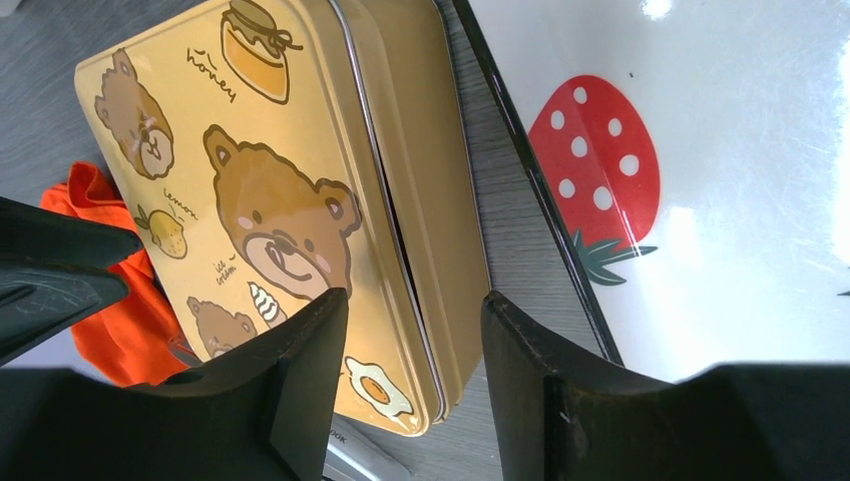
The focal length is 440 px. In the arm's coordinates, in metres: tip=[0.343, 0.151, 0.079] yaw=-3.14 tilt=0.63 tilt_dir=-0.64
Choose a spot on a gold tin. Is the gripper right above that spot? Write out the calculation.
Gold tin: pixel (273, 112)
Spot straight below the gripper: (438, 270)
Offset right in the picture: about -0.052 m
Offset up in the picture: about 0.057 m
Picture right, in the arm's axes = (cos(yaw), sin(yaw)) = (cos(-3.14), sin(-3.14)) = (-1.000, -0.002)
Picture up, in the arm's axes = (-sin(yaw), cos(yaw)) = (0.002, -1.000)
Move = offset right * picture right + offset up * picture up = -0.052 * (-1.000, -0.002) + 0.057 * (0.002, -1.000) = (0.052, -0.057) m
Goal = tip + move = (0.343, 0.151) + (0.052, -0.057) = (0.395, 0.094) m
Distance to move = sqrt(0.052^2 + (-0.057)^2) = 0.077 m
Lined up (within 0.02 m)? 0.077 >= 0.02, so no
